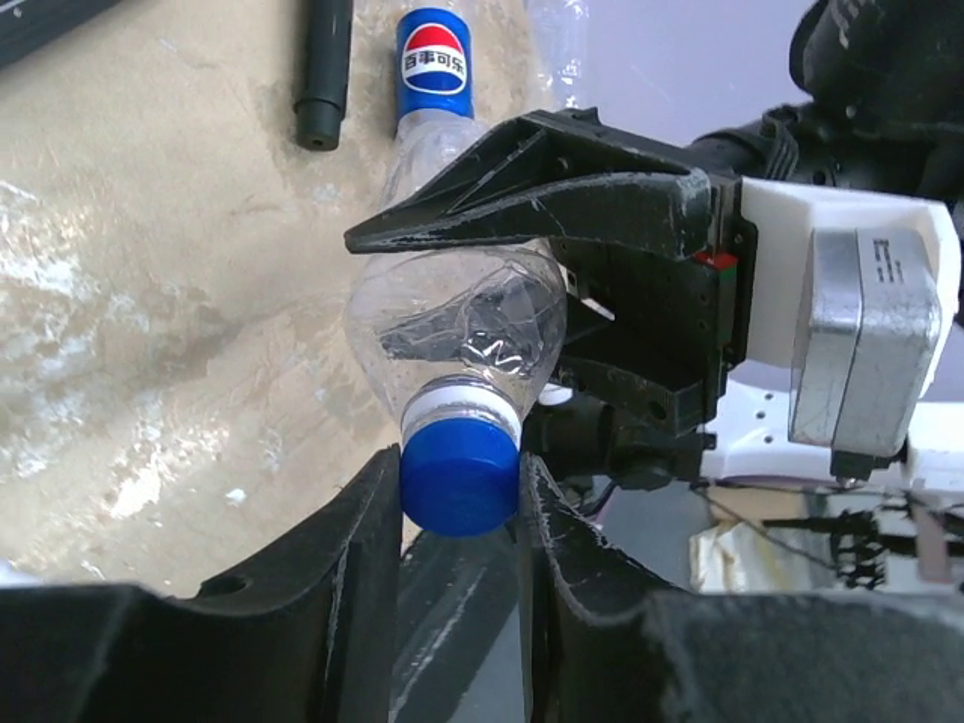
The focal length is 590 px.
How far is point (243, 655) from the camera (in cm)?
4.8
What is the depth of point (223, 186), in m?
0.32
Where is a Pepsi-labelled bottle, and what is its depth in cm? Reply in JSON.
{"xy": [457, 332], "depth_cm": 16.3}
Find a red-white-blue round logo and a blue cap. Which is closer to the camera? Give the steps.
Red-white-blue round logo: at (433, 53), depth ≈ 39.6 cm
Blue cap: at (460, 463), depth ≈ 13.1 cm
Comparison: 13.1 < 39.6
Answer: blue cap
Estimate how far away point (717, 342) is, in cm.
17.9
